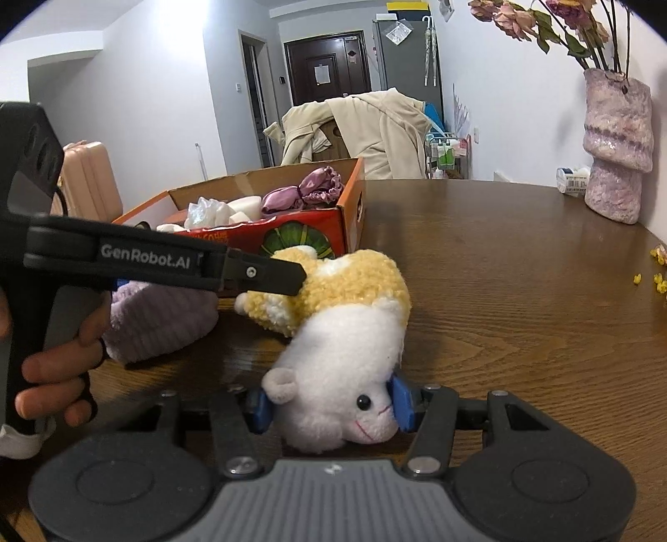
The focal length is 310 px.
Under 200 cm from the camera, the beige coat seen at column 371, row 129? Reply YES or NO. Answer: YES.
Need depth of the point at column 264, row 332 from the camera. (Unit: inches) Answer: 8.8 in.
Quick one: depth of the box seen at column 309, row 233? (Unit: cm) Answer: 21.5 cm.
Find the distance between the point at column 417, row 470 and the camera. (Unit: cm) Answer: 5.4 cm.
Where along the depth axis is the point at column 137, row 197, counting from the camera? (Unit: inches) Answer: 111.6 in.
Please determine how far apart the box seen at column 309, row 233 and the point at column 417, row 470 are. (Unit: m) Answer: 0.184 m.
